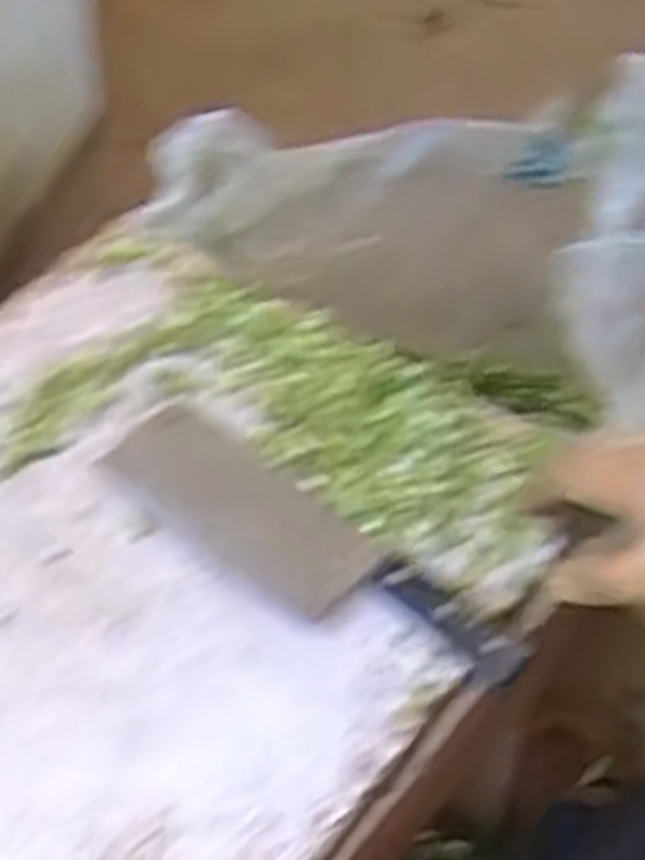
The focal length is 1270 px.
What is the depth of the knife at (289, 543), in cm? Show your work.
Edges: (130, 427), (493, 685)
Actual span across the view ≈ 24.1 cm
Apparent span = √((493 - 130)² + (685 - 427)²) = 445 px
Distance from the camera = focal length · actual span / apparent span = 1270 · 24.1 / 445 = 68.8 cm
